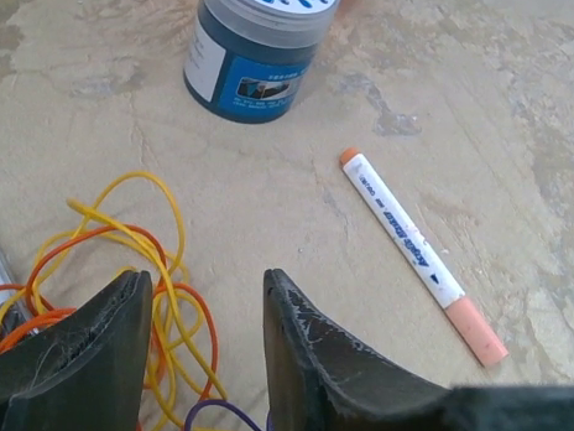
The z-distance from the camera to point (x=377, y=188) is 27.5 cm.
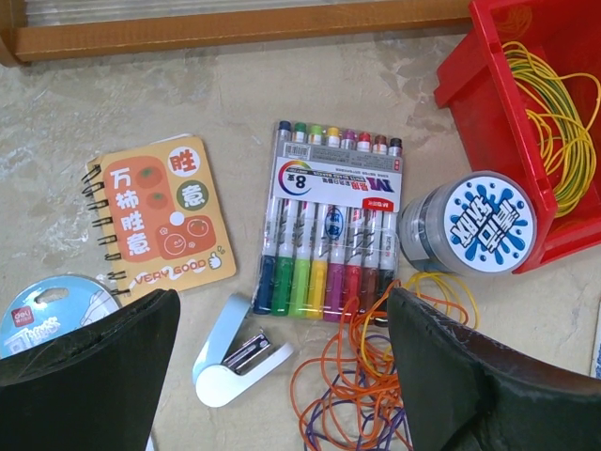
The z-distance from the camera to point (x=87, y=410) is 8.4 cm.
